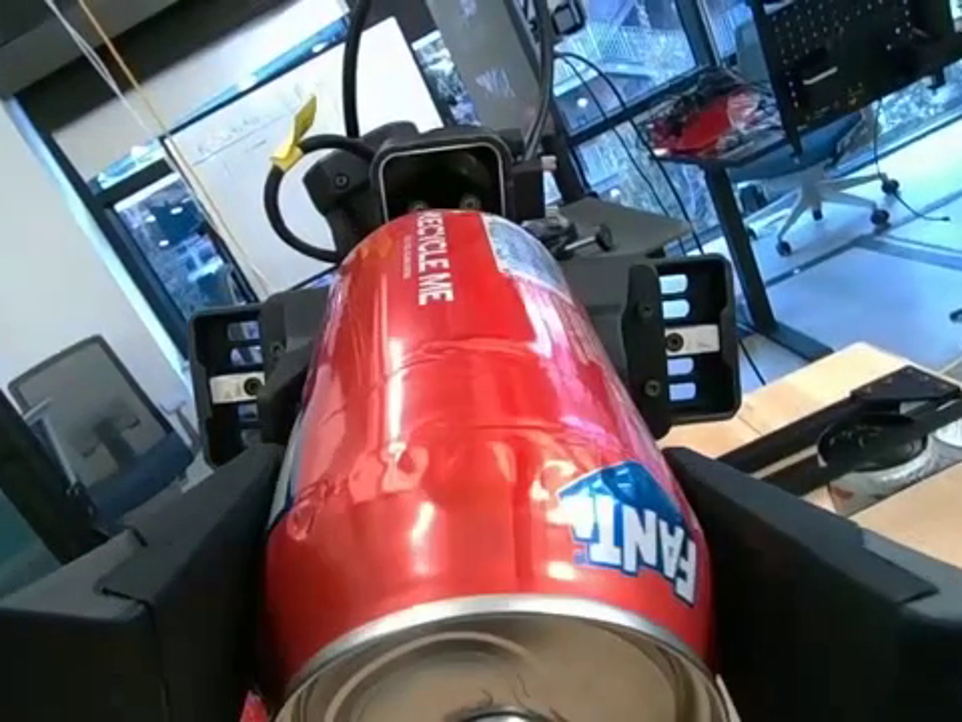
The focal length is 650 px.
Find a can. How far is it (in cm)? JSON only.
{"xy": [490, 570], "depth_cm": 6.7}
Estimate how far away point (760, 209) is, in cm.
323.7
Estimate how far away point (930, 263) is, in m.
2.367
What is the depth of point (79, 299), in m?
3.216
